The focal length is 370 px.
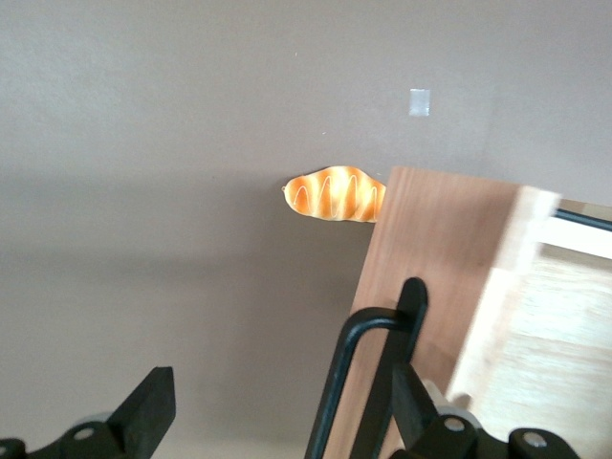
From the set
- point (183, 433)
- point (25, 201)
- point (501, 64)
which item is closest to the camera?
point (25, 201)

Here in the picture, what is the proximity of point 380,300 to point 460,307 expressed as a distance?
0.075m

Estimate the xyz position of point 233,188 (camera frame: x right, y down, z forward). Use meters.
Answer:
(-0.087, -0.053, 0.428)

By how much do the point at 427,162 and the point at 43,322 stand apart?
49.7 cm

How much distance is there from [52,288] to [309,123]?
0.353m

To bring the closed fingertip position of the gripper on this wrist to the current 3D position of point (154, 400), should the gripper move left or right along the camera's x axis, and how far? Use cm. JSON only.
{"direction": "left", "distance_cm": 4.1}

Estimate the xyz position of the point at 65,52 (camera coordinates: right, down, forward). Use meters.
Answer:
(-0.248, -0.187, 0.376)

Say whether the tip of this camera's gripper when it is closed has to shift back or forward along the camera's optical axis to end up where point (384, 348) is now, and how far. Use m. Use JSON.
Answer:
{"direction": "forward", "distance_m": 0.037}

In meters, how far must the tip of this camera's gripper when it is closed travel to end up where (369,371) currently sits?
0.071

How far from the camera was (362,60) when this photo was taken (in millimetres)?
414

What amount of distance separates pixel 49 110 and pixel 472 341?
0.448m

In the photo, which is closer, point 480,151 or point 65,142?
point 65,142

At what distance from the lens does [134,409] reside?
11.3cm

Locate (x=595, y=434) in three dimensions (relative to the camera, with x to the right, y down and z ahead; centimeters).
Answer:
(23.3, 16.2, 30.2)

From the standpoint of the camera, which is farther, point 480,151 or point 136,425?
point 480,151

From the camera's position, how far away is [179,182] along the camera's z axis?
419 millimetres

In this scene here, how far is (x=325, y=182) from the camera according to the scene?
0.406 meters

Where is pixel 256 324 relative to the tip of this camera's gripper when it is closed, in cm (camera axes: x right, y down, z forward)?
(-5.4, 6.1, 30.5)

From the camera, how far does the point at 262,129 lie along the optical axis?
41.7 cm

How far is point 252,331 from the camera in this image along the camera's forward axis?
0.470 m

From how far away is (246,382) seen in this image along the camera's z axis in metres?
0.485

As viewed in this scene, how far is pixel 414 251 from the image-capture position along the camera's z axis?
7.88 inches

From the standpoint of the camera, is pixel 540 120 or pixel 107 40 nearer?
pixel 107 40

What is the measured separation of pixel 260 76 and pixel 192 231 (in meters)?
0.191

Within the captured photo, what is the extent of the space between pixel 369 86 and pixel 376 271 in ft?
0.871

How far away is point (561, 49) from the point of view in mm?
440

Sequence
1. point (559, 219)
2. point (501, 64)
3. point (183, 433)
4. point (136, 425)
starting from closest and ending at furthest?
point (136, 425), point (559, 219), point (501, 64), point (183, 433)
